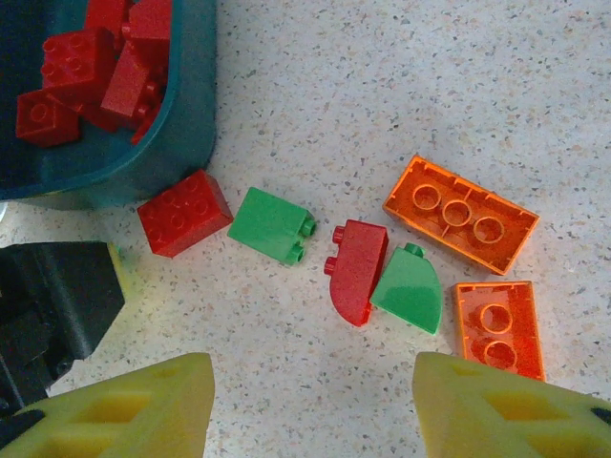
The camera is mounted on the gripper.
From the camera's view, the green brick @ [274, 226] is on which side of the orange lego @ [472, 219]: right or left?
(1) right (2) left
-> 2
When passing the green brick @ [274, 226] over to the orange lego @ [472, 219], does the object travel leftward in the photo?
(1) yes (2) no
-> 2
